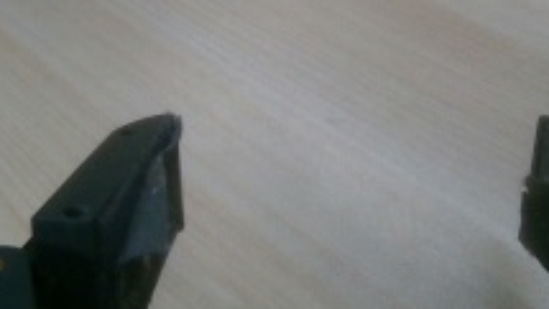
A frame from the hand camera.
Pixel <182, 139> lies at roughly 15 cm from the camera.
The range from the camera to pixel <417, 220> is 13 cm.
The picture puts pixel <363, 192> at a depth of 14 cm.
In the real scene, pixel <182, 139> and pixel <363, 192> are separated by 5 cm, point to point.
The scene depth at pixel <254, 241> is 14 cm.
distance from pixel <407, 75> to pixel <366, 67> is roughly 1 cm
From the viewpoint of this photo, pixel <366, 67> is 15 cm away.
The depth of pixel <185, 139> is 15 cm.
